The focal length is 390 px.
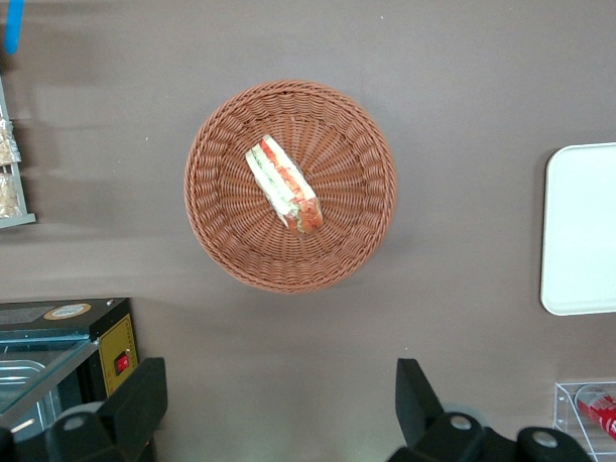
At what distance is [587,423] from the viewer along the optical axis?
641mm

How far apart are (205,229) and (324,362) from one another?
294 millimetres

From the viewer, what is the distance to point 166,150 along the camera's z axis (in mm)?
590

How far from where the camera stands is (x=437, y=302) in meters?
0.622

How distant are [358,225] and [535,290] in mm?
308

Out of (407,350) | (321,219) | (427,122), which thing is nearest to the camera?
(321,219)

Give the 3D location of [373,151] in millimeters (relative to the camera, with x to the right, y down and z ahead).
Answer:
(91, -109, 542)

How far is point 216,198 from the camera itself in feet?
1.916

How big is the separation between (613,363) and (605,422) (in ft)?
0.354

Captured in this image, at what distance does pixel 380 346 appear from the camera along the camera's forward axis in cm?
63.7

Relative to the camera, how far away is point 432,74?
0.560 metres

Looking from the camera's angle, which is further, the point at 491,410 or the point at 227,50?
the point at 491,410

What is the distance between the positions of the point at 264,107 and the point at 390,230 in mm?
260

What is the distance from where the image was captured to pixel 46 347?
0.519m

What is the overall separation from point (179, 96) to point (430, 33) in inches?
14.56

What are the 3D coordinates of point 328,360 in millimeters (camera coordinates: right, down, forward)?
(33, 215, 645)

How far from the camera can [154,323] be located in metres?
0.641

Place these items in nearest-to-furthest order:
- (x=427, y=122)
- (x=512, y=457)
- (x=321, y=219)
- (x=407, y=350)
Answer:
(x=512, y=457) < (x=321, y=219) < (x=427, y=122) < (x=407, y=350)

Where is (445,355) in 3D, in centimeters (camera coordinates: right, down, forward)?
(22.7, 20.6, 63.7)

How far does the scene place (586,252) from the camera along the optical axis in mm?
599

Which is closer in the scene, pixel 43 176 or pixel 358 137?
pixel 358 137

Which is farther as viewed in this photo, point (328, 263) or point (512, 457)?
point (328, 263)

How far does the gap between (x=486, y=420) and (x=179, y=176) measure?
2.125 feet
